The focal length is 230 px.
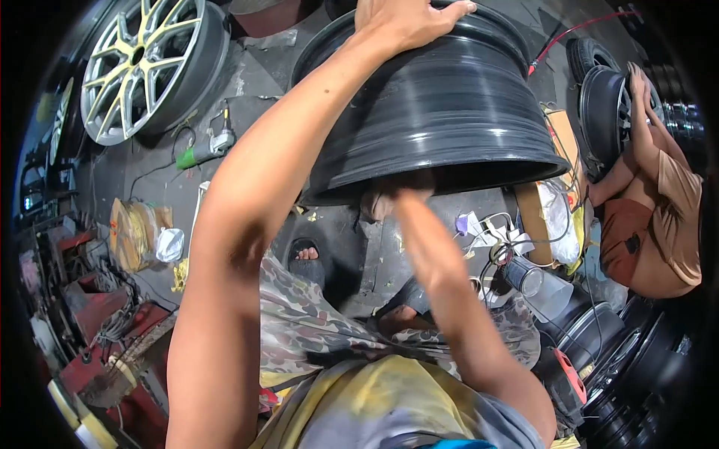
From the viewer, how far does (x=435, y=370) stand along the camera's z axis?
10.13 inches

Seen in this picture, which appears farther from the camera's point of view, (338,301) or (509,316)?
(338,301)

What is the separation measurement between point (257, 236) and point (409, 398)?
0.202 m

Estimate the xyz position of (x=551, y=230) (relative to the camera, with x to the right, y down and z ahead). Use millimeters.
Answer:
(565, -11, 531)

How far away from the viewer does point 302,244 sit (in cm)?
65.9

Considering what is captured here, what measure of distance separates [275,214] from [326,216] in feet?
1.567

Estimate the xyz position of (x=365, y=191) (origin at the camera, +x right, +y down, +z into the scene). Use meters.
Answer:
(0.000, -0.100, 0.541)

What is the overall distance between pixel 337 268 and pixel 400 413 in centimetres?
54.5

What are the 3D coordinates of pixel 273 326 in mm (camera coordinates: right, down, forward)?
(-134, 135, 297)

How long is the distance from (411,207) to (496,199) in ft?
1.467

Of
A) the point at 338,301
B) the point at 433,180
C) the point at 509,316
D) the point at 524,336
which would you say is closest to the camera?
the point at 524,336

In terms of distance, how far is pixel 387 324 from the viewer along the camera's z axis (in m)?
0.630

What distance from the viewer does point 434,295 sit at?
32.7 centimetres

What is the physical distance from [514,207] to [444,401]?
67.4 centimetres

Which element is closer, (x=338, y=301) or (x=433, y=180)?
(x=433, y=180)

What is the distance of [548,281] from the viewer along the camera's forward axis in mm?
558

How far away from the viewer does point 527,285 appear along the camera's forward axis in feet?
1.857

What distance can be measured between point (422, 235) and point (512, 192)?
50.0 centimetres

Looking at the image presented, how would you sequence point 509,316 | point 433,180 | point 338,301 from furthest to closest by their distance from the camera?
1. point 338,301
2. point 433,180
3. point 509,316

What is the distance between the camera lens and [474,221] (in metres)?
0.651

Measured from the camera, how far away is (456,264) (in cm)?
32.8

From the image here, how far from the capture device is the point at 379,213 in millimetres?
580
